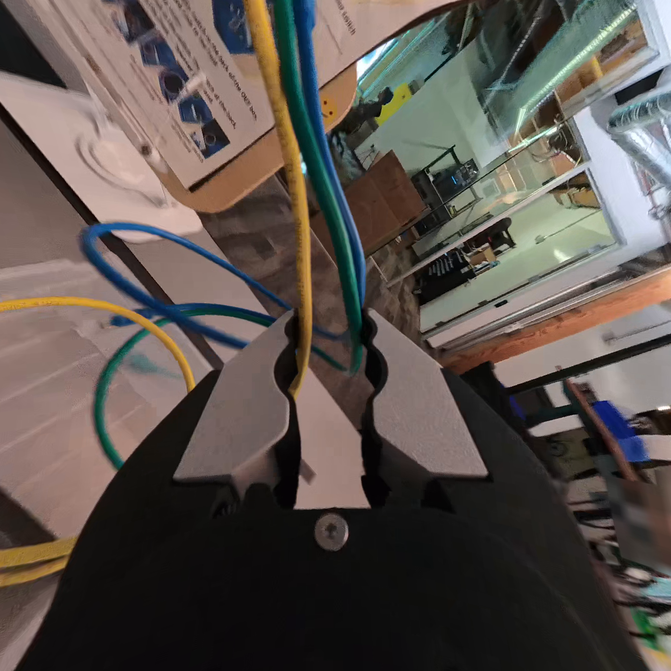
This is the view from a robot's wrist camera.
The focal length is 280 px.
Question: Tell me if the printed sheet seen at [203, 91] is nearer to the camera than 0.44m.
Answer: yes

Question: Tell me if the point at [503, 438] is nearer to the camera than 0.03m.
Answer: no

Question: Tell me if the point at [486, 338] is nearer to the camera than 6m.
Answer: yes

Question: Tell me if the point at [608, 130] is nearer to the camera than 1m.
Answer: no

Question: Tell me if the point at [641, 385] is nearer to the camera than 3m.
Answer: no

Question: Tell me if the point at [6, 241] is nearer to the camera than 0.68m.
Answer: yes

